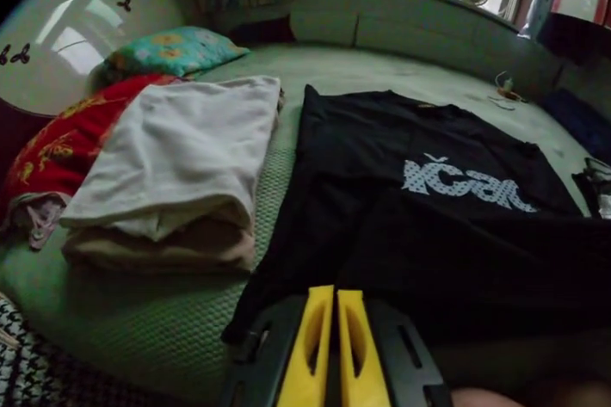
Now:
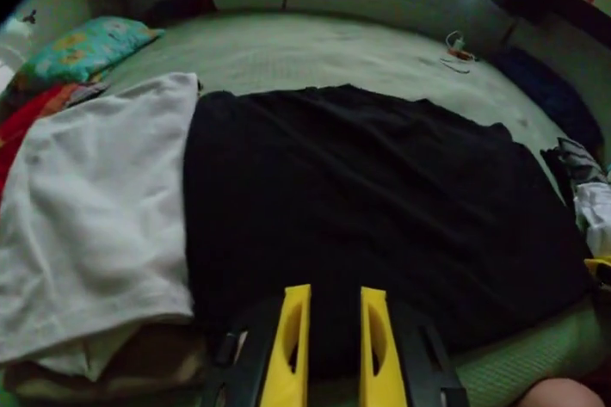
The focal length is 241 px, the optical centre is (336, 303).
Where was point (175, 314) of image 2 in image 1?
[241, 204]
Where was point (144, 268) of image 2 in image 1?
[227, 169]
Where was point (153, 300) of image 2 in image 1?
[228, 186]
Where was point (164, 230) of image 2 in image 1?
[246, 158]
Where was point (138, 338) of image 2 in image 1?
[202, 223]
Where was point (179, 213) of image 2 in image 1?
[259, 154]
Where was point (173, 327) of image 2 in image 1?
[229, 225]
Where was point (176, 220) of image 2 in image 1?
[256, 157]
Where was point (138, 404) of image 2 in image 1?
[177, 283]
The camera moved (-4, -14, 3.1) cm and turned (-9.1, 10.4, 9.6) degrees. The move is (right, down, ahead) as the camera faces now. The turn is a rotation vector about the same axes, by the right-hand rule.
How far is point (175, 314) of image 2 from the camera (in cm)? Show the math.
Match in image 1: (241, 204)
Lens distortion: too large to triangulate
Depth ~ 17.8 cm
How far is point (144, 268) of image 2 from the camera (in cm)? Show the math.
Match in image 1: (227, 169)
Lens distortion: too large to triangulate
Depth ~ 16.1 cm
